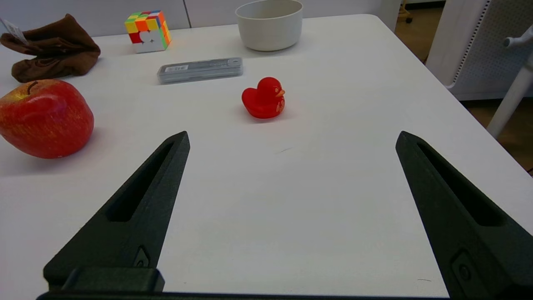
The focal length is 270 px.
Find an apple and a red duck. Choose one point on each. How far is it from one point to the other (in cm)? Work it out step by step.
Apple: pixel (43, 118), depth: about 25.4 cm
Red duck: pixel (263, 98), depth: about 30.2 cm
Offset in the image plane: about 20.9 cm
Depth offset = 30.2 - 25.4 = 4.8 cm
Distance = sqrt(offset in the image plane^2 + depth offset^2) = sqrt(20.9^2 + 4.8^2) = 21.4 cm
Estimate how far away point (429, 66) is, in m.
1.770
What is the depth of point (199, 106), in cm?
34.7
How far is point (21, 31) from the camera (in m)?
0.410
